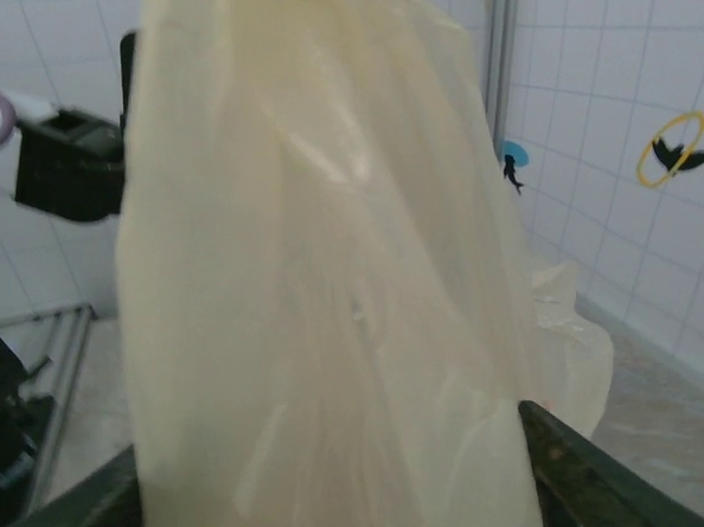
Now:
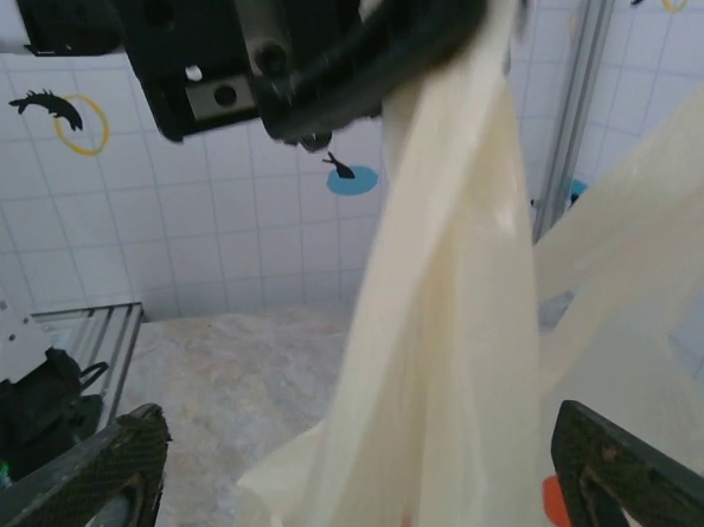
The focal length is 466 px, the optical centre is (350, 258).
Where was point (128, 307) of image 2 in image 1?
[77, 311]
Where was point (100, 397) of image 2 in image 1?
[51, 397]
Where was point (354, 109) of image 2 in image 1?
moved
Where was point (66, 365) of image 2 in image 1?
[5, 360]
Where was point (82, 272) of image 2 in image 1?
[24, 279]
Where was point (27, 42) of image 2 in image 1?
moved
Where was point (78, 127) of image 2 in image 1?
hidden
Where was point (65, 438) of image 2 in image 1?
[13, 435]
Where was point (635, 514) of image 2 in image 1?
on the gripper
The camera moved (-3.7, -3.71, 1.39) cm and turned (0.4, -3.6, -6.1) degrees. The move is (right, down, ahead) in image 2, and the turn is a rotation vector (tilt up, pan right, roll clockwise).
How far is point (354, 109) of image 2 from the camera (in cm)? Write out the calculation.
Same point in image 1: it moved, so can't triangulate
Depth ≈ 8.3 cm
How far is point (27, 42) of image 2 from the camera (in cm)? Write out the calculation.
Same point in image 1: it moved, so can't triangulate
Depth ≈ 21.0 cm
